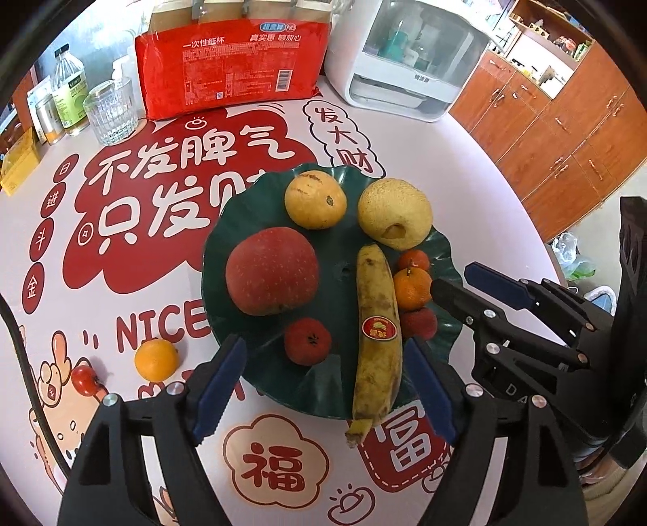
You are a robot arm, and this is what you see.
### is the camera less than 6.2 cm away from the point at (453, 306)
no

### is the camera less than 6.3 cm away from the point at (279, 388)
no

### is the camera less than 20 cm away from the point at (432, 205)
no

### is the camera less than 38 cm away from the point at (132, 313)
yes

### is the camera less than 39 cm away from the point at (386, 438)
yes

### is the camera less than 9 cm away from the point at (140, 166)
no

